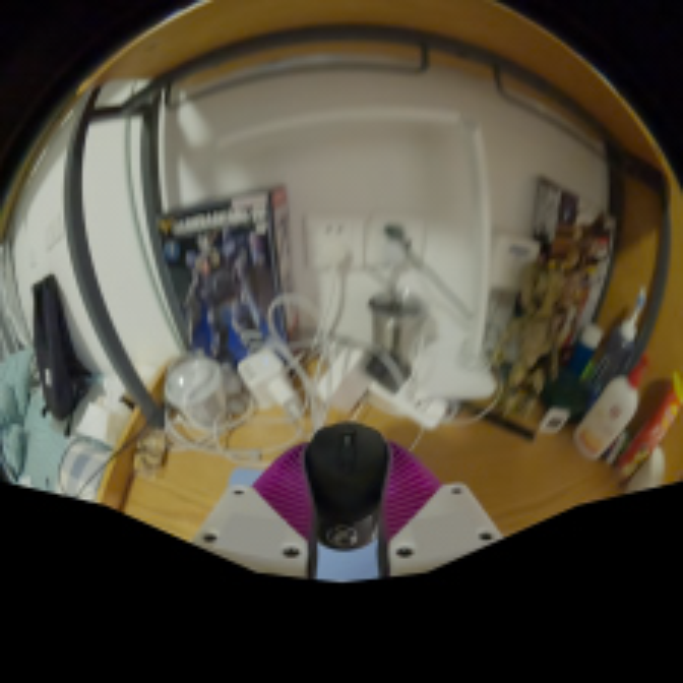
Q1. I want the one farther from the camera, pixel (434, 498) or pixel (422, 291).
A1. Pixel (422, 291).

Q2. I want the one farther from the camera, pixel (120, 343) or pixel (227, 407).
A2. Pixel (227, 407).

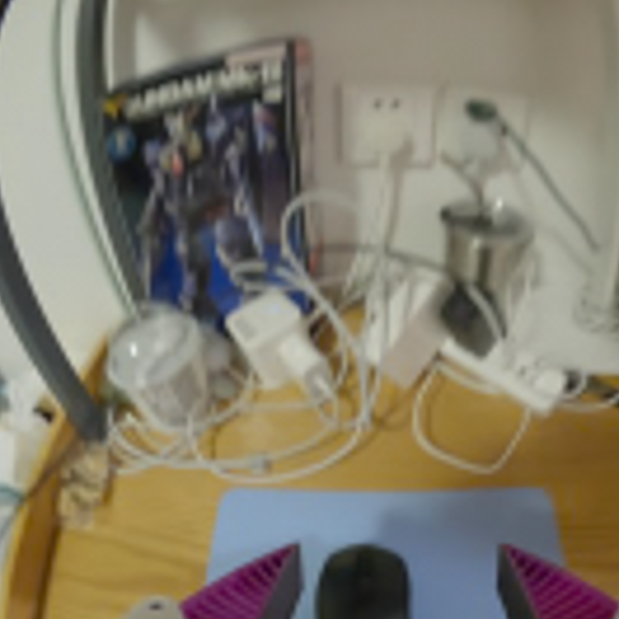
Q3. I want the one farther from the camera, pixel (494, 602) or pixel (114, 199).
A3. Pixel (114, 199).

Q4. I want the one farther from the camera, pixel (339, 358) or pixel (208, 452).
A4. Pixel (339, 358).

